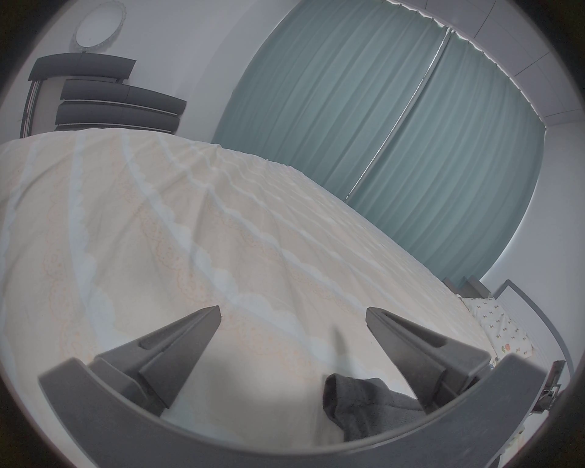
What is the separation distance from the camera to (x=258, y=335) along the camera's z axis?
8.1 cm

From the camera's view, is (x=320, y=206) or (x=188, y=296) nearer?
(x=188, y=296)

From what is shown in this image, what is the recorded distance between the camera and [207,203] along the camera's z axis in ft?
0.539

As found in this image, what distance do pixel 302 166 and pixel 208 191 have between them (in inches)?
52.37

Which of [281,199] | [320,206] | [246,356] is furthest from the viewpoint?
[320,206]

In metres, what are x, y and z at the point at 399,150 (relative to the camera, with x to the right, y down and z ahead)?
(0.867, -0.674, 1.023)

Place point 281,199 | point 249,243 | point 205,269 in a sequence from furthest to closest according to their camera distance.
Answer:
1. point 281,199
2. point 249,243
3. point 205,269

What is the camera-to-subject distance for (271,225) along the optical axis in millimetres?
204

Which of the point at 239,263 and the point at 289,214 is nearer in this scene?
the point at 239,263

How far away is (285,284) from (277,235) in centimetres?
7.3

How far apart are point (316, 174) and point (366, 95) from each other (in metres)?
0.844

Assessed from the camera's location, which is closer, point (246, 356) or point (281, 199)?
point (246, 356)

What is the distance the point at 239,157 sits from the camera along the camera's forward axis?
0.430 m

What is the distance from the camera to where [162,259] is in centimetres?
8.4

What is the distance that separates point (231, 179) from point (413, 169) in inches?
54.80

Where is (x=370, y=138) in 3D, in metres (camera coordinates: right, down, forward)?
(0.639, -0.782, 1.092)

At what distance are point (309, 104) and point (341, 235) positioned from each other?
1.459 metres

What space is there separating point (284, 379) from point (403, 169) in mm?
1464

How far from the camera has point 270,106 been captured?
131.7 centimetres

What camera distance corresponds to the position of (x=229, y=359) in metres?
0.062

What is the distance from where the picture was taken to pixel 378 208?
47.76 inches

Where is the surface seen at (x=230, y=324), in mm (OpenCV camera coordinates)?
(-35, 51, 78)

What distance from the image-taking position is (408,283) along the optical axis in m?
0.332
